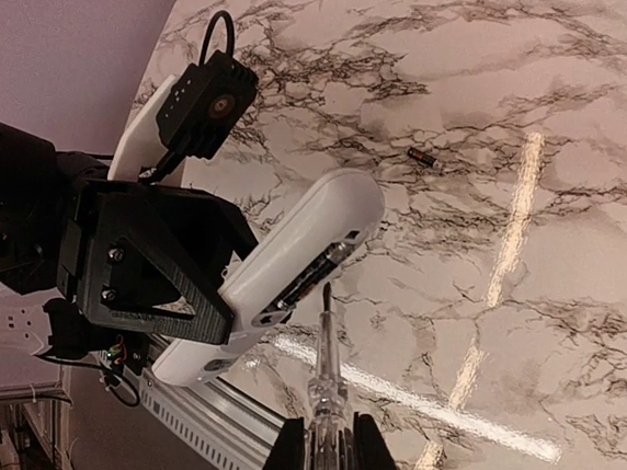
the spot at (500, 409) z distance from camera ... 28.7 centimeters
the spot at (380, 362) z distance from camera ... 35.0 centimeters
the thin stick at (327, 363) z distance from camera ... 11.4 centimeters
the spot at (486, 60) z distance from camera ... 33.0 centimeters
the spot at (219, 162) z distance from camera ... 48.9 centimeters
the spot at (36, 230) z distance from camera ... 19.7 centimeters
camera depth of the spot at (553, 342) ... 27.3 centimeters
